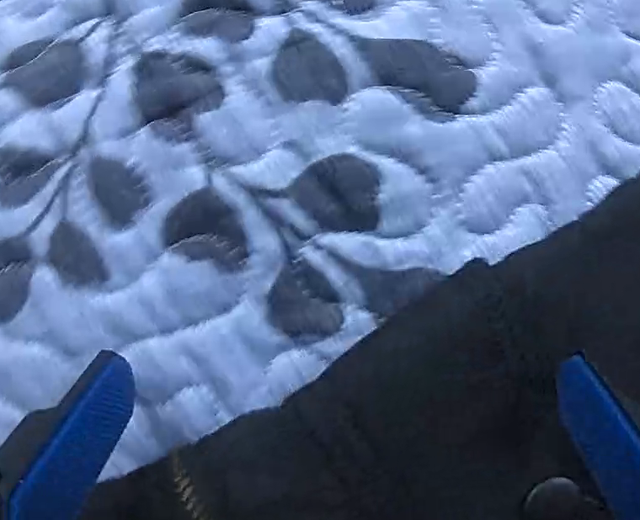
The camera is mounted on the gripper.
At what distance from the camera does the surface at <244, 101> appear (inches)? 4.5 in
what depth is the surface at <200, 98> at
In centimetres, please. 11.3 cm
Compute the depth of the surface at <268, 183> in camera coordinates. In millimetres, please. 116 mm
